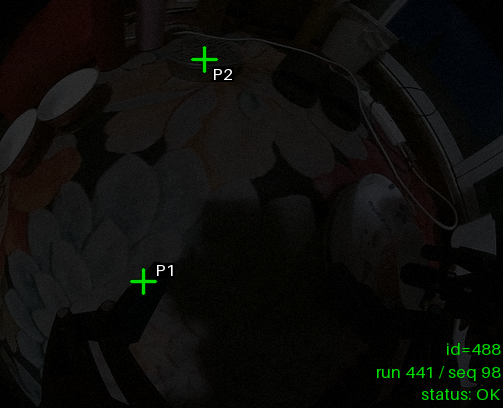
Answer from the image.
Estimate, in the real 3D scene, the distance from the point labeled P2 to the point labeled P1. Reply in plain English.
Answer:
The 3D distance between the point labeled P2 and the point labeled P1 comes to 310 mm.
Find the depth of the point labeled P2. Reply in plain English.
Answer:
The range from the camera to the point labeled P2 is 230 mm.
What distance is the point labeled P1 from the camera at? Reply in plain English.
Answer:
The z-distance from the camera to the point labeled P1 is 84 mm.
